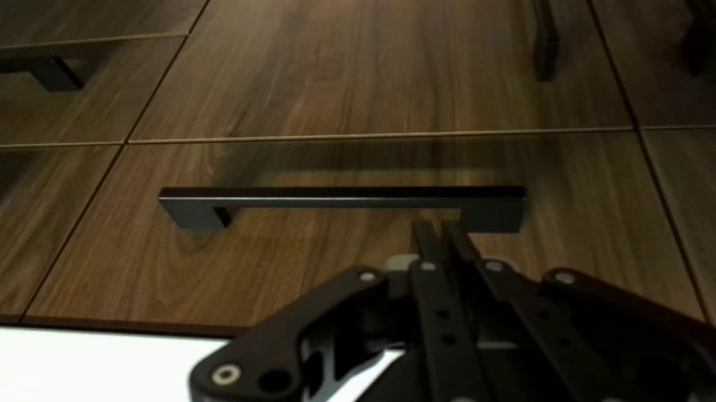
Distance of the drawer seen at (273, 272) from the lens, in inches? 10.1 inches
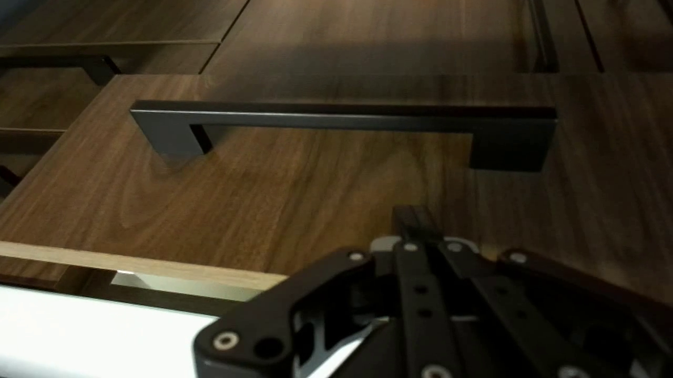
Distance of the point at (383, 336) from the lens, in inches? 3.6 inches
